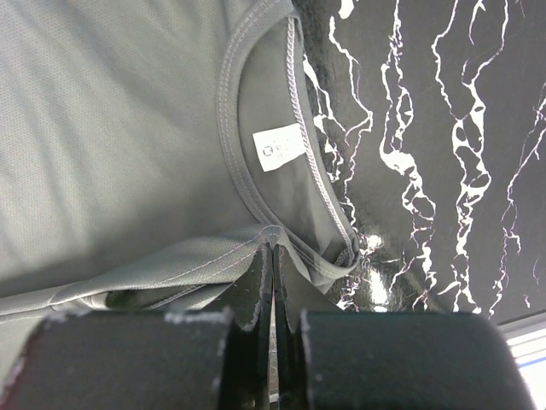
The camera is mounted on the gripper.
In relation to the small white tag, is the grey cloth at pixel <137, 190> right or left in the image?
(1) left
(2) right
1
Does the small white tag measure less than 6 cm in width?
(1) Yes
(2) No
1
